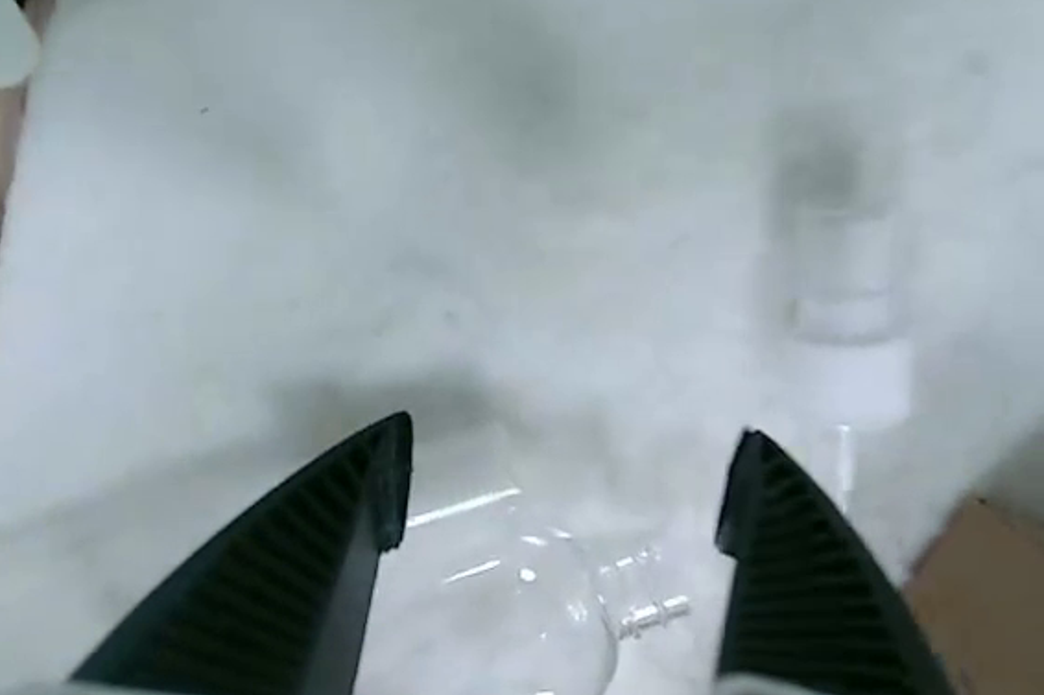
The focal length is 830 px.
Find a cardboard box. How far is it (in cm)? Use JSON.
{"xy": [978, 588], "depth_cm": 19.0}
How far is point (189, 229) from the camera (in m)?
0.15
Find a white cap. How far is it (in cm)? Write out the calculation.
Pixel: (858, 386)
Endpoints: (799, 385), (912, 383)
Apparent size = √((912 − 799)² + (385 − 383)²) = 113 px
True size ≈ 2.4 cm
Distance = focal length × true size / apparent size = 830 × 2.4 / 113 = 17.6 cm
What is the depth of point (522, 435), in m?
0.17
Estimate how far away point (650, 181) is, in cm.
15.6
